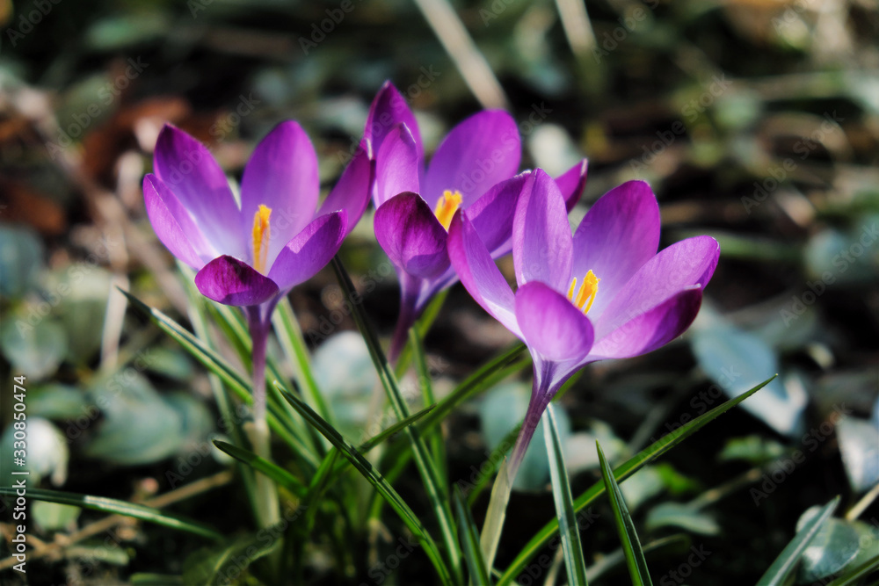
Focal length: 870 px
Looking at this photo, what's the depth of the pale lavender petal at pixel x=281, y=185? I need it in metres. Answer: Roughly 0.215 metres.
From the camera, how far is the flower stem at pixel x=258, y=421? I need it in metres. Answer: I'd estimate 0.213 metres.
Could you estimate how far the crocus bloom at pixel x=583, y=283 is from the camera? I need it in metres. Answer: It's about 0.196 metres away.
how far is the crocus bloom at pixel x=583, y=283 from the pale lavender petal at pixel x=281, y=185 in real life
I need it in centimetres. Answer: 7.7 centimetres or so.
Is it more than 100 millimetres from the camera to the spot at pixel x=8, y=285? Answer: Yes.
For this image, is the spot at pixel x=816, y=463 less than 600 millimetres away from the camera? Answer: Yes.
